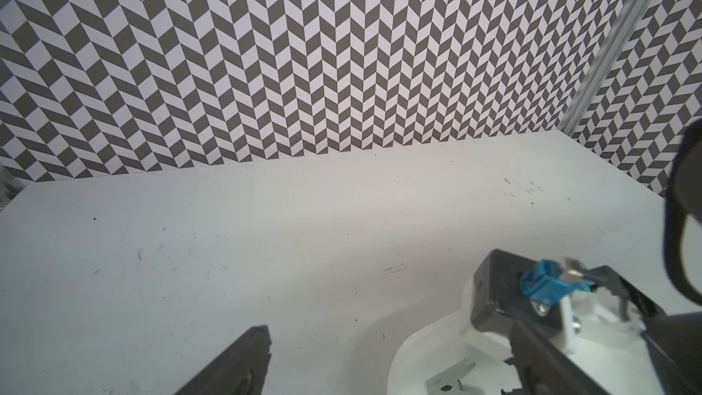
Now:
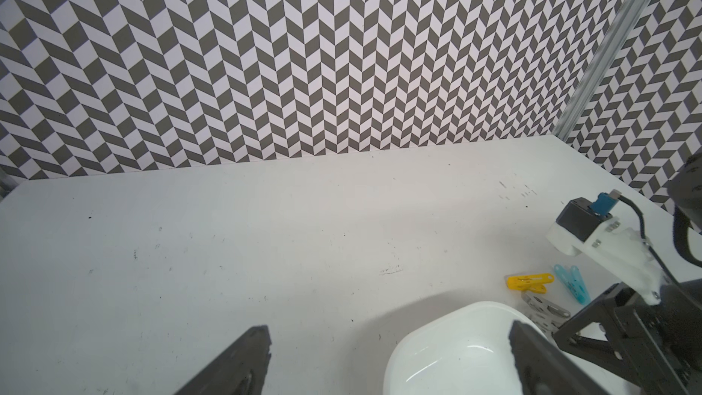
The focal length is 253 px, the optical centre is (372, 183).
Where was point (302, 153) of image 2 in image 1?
[305, 152]
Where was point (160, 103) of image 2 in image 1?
[162, 104]
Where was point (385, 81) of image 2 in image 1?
[387, 78]
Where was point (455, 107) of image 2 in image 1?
[458, 103]
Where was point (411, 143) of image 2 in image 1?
[414, 140]
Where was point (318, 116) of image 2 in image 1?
[320, 114]
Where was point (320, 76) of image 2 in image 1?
[322, 74]
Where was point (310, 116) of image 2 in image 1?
[312, 114]
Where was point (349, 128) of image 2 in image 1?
[351, 126]
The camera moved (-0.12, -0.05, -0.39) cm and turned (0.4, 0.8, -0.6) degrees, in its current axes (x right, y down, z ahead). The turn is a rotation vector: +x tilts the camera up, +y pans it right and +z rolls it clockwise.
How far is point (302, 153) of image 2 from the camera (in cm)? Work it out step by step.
Match in image 1: (305, 152)
Lens distortion: small
With the camera's turn undone = (305, 152) rotated by (-0.4, -0.8, 0.6) degrees = (302, 153)
Disparity in x = 302 - 302 = 0 px, too small to triangulate
Estimated depth ≈ 53.8 cm
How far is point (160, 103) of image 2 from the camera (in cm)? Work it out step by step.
Match in image 1: (162, 104)
Lens distortion: small
With the camera's turn undone = (162, 104) rotated by (-0.4, -0.8, 0.6) degrees = (157, 103)
Disparity in x = 157 - 160 = -3 px, too small to triangulate
Estimated depth ≈ 40.2 cm
